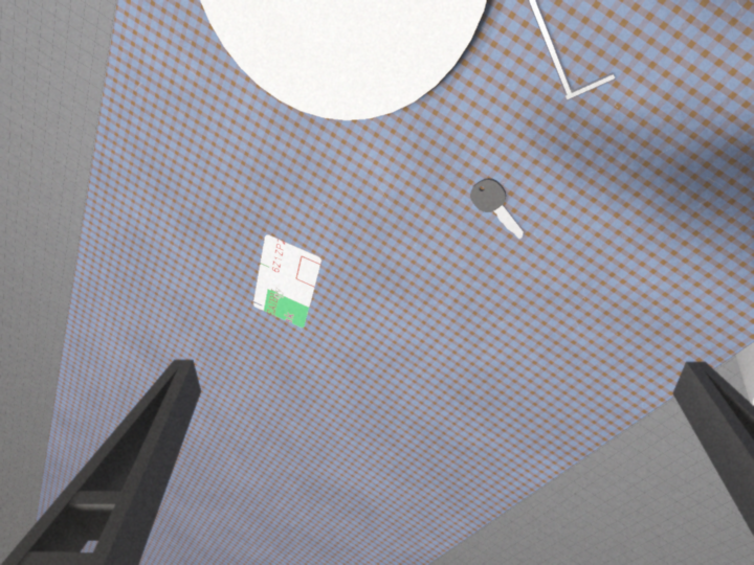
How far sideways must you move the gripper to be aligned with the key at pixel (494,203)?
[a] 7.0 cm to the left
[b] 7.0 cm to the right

b

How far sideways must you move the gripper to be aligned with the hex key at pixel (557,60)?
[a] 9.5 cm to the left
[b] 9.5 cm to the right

b

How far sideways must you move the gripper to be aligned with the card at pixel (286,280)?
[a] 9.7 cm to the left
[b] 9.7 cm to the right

a

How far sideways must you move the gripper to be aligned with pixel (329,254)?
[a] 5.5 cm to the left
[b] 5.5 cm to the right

a

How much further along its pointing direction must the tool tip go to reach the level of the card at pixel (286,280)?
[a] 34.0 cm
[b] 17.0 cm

a

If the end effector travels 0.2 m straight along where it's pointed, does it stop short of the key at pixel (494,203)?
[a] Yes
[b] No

a

